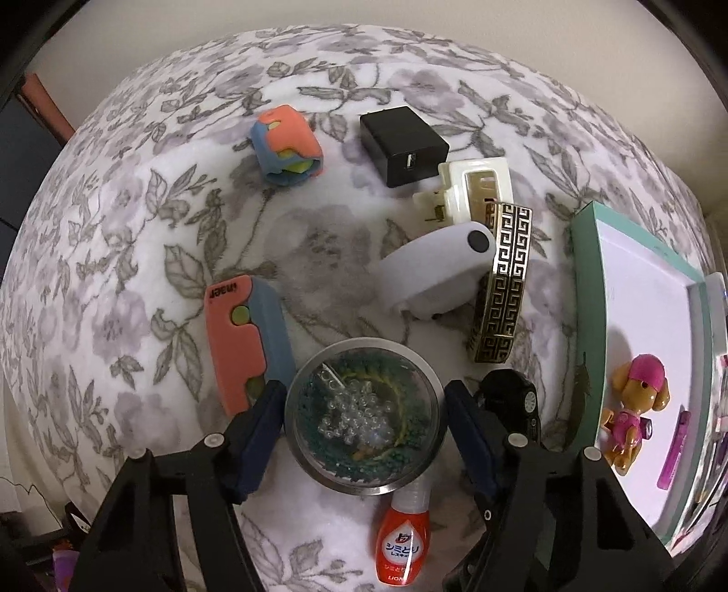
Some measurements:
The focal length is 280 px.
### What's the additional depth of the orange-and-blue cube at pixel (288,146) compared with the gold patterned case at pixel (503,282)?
3.5 centimetres

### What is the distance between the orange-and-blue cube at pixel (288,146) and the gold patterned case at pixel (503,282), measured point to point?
15.1 centimetres

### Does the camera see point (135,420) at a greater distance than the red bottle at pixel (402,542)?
Yep

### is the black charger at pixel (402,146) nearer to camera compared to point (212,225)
Yep

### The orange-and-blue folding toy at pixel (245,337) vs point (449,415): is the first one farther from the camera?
Yep

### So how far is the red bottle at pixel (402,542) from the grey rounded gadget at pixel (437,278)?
12.7 centimetres

